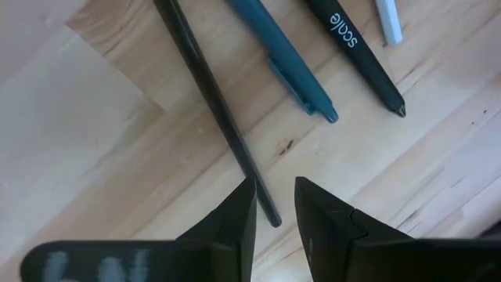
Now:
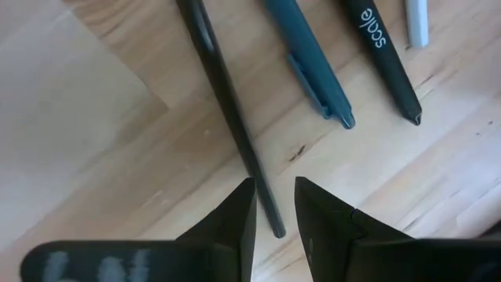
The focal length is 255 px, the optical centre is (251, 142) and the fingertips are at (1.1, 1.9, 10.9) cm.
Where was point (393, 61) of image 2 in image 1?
[368, 58]
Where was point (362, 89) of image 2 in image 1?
[344, 86]
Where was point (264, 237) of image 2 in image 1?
[262, 228]
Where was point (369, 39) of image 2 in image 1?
[342, 40]
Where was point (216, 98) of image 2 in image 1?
[205, 100]
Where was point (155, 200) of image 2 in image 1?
[159, 192]
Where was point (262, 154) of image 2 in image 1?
[252, 149]
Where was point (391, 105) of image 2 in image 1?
[374, 99]
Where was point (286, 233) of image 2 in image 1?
[283, 221]
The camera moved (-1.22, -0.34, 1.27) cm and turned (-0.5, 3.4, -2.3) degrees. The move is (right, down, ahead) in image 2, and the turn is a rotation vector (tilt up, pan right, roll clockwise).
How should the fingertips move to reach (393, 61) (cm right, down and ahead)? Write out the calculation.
Same point in image 1: (368, 58)
Lens distortion: small
With the camera's turn undone = (368, 58) rotated by (0.5, -3.4, 2.3) degrees = (354, 62)
Parallax in x = 354 - 393 = -39 px
Pixels from centre = 354 - 251 = 103 px
Depth = (focal length · move right - pixels from centre · move ahead) / parallax = (255 · (-1.22) - 103 · 1.27) / (-39) = (-311.1 - 130.81) / (-39) = -441.91 / (-39) = 11.3 cm
Right of the camera = (x - centre x) · depth / focal length = (393 - 251) · 11.3 / 255 = 6.3 cm
Down from the camera = (y - centre y) · depth / focal length = (61 - 142) · 11.3 / 255 = -3.6 cm
Offset = (right, down, depth) - fingertips = (6.3, -3.6, 11.3) - (1.1, 1.9, 10.9) = (5.2, -5.5, 0.4) cm
Is that point where the fingertips would close? no
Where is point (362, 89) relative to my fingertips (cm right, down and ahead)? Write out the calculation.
Same point in image 1: (344, 86)
Lens distortion: small
With the camera's turn undone = (344, 86) rotated by (0.5, -3.4, 2.3) degrees = (330, 88)
Parallax in x = 330 - 362 = -32 px
Pixels from centre = 330 - 251 = 79 px
Depth = (focal length · move right - pixels from centre · move ahead) / parallax = (255 · (-1.22) - 79 · 1.27) / (-32) = (-311.1 - 100.33) / (-32) = -411.43 / (-32) = 12.9 cm
Right of the camera = (x - centre x) · depth / focal length = (362 - 251) · 12.9 / 255 = 5.6 cm
Down from the camera = (y - centre y) · depth / focal length = (89 - 142) · 12.9 / 255 = -2.7 cm
Offset = (right, down, depth) - fingertips = (5.6, -2.7, 12.9) - (1.1, 1.9, 10.9) = (4.5, -4.6, 2.0) cm
Is that point where the fingertips would close? no
